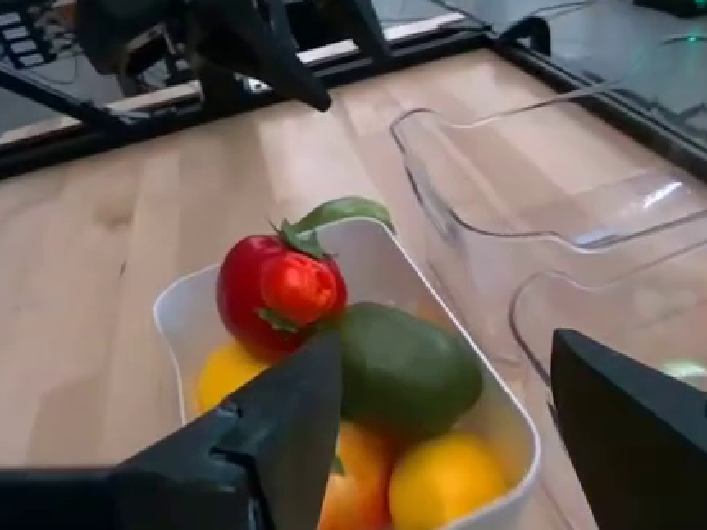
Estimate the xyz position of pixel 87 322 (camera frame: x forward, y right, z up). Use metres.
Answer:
(0.432, -0.207, -0.045)

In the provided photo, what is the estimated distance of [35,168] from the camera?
717mm

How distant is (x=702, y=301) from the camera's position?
326mm

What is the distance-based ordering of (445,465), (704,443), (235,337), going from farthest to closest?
(235,337) > (445,465) > (704,443)

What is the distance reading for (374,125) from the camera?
62.8cm

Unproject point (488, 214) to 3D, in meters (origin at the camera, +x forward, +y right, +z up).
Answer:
(0.442, 0.113, 0.043)

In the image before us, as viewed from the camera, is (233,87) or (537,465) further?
(233,87)

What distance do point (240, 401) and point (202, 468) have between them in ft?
0.058

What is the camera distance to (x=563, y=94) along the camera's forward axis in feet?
2.001

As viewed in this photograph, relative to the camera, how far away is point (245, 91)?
2.387ft

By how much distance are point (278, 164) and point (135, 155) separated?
22.2 cm

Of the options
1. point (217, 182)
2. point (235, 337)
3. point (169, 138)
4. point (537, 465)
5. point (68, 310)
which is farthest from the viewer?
point (169, 138)

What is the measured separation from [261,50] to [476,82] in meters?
0.466

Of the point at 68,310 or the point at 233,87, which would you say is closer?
the point at 68,310

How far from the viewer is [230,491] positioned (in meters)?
0.054

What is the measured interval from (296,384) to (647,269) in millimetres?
348

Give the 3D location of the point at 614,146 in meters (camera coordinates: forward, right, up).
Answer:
(0.491, 0.249, 0.112)

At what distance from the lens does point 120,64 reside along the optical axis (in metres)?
0.272

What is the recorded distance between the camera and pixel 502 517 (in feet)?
0.627

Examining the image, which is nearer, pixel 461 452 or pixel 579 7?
pixel 461 452

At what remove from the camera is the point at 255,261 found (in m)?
0.282

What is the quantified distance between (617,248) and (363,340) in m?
0.241

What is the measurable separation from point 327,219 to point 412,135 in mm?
262
